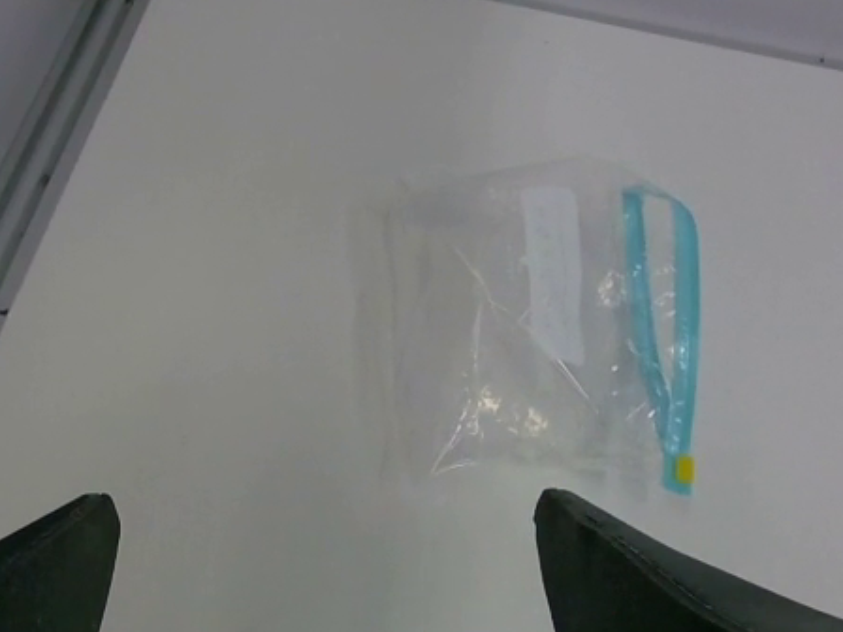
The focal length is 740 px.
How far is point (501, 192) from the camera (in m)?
0.527
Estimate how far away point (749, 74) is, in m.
0.585
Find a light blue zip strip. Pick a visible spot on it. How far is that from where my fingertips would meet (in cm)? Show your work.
Where the fingertips would meet: pixel (324, 511), depth ≈ 14.9 cm
Light blue zip strip: pixel (672, 401), depth ≈ 46.1 cm
Ahead = object depth - fingertip depth = 46.1 - 14.9 = 31.2 cm
Right of the fingertips ≈ 22.1 cm
Down from the fingertips ≈ -2.9 cm
Straight-line distance = sqrt(ahead^2 + right^2 + down^2) = sqrt(31.2^2 + 22.1^2 + (-2.9)^2) = 38.3 cm
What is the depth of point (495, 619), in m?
0.408
